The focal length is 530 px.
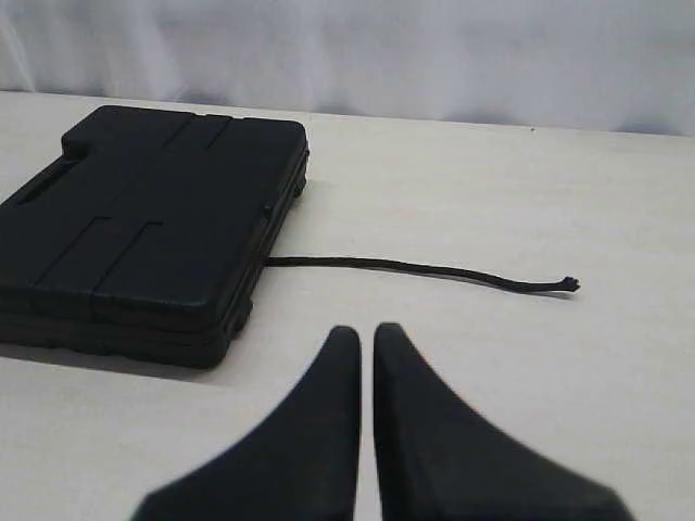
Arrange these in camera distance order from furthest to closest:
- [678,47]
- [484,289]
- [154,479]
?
[678,47] → [484,289] → [154,479]

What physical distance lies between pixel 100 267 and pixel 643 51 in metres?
0.57

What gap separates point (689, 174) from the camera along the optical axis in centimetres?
58.0

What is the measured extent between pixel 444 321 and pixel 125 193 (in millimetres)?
252

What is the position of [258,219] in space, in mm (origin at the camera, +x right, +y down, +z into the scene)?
(-63, -13, 387)

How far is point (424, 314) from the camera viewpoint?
1.270ft

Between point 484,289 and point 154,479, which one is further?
point 484,289

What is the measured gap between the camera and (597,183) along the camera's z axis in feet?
1.81

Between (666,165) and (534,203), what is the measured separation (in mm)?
191

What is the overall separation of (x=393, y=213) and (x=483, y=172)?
0.444ft

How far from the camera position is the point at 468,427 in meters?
0.08

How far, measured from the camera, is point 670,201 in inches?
20.88

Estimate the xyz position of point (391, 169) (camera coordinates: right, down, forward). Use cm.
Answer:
(4.8, -7.3, 57.1)

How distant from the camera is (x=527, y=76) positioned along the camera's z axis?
2.001ft

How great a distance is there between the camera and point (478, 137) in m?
0.64

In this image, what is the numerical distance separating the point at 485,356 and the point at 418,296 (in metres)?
0.07

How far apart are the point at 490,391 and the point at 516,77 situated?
40.7 centimetres

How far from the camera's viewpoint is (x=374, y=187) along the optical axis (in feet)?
1.77

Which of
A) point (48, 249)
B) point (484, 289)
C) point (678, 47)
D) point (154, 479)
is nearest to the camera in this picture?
point (154, 479)

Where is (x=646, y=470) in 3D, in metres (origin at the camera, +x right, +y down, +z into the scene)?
(0.164, 0.127, 0.294)

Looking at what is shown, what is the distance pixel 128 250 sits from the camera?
13.59 inches

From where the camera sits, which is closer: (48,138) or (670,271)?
(670,271)
